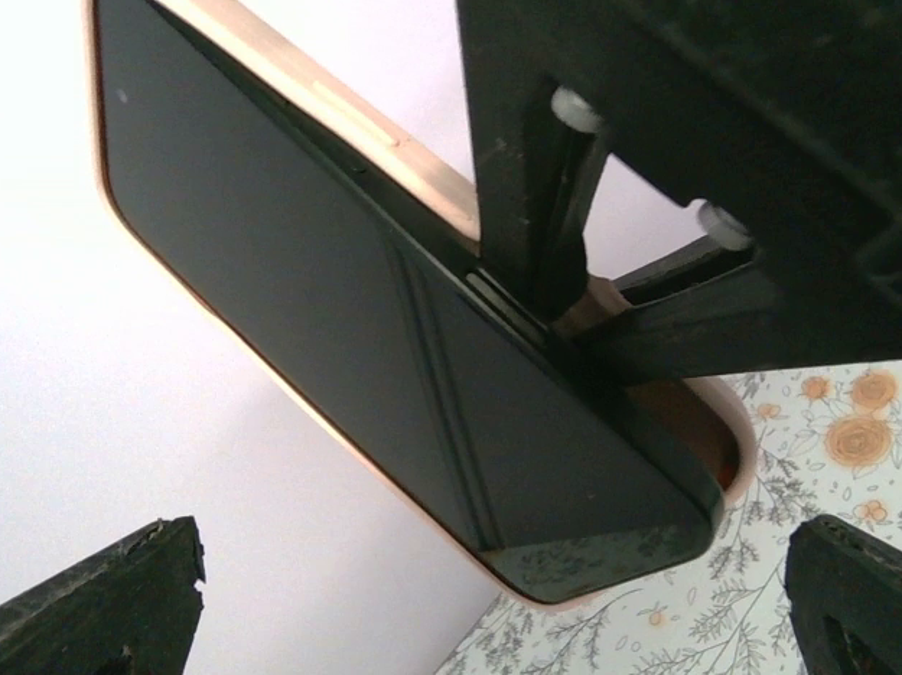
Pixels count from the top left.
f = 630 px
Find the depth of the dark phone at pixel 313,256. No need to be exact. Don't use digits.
five inches
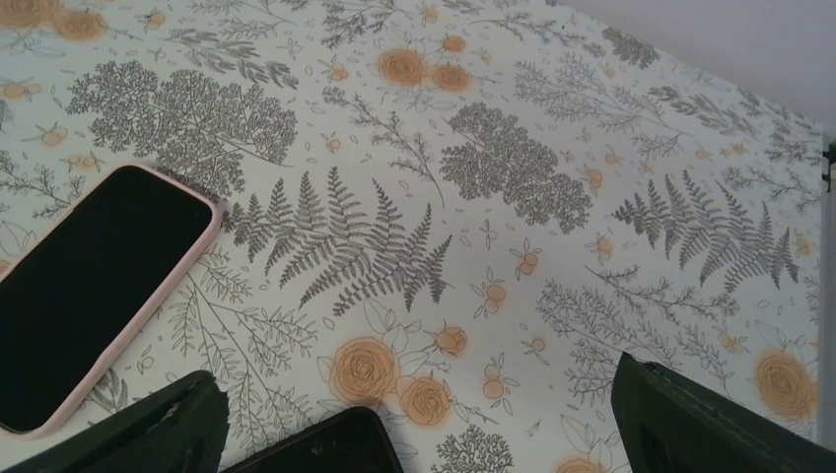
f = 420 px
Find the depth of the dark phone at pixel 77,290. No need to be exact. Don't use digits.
nine inches
